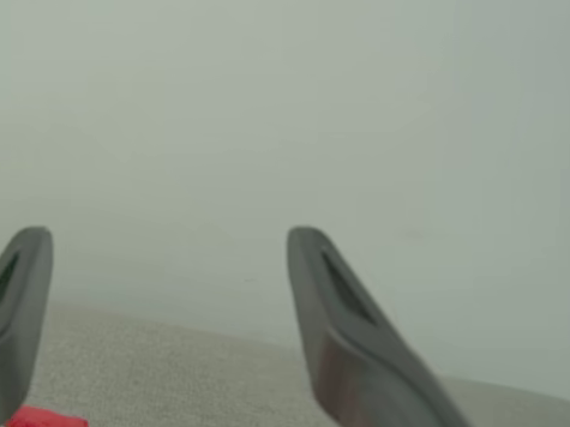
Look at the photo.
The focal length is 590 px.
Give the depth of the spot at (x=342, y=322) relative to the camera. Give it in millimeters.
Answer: 85 millimetres
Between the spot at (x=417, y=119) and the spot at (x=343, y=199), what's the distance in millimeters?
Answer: 109 millimetres
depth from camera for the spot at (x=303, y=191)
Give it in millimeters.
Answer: 646 millimetres
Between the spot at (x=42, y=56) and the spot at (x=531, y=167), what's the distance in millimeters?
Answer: 519 millimetres
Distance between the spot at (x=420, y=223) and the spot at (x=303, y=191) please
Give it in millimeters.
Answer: 128 millimetres
